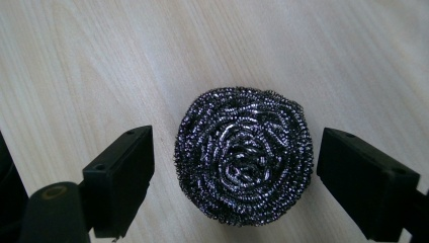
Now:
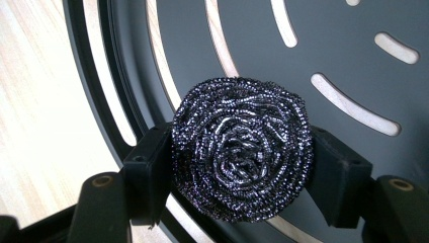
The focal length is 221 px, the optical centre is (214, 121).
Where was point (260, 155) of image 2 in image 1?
moved
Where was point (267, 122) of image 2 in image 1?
moved
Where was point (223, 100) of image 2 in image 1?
moved
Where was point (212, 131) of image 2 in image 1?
moved
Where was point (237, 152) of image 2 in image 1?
moved
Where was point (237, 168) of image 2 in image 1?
moved
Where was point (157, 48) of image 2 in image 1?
out of view
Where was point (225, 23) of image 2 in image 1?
out of view
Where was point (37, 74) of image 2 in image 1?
out of view
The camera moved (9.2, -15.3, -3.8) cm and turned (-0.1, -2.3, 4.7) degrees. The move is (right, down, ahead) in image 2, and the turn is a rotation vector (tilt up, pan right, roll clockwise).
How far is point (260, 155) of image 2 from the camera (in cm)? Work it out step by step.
Same point in image 1: it moved, so can't triangulate
Depth by eye ≈ 6.6 cm
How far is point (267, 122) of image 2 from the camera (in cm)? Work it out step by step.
Same point in image 1: it moved, so can't triangulate
Depth by eye ≈ 6.5 cm
